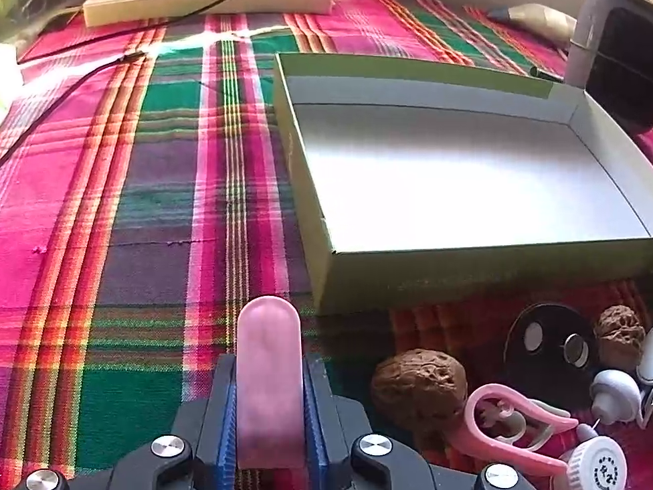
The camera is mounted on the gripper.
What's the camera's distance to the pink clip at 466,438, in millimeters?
107 millimeters.

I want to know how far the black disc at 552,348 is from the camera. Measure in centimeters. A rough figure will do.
12 centimeters.

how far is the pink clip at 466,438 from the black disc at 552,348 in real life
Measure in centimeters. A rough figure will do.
5 centimeters.

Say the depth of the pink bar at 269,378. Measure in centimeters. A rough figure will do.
10 centimeters.

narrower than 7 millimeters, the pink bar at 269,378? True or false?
False.

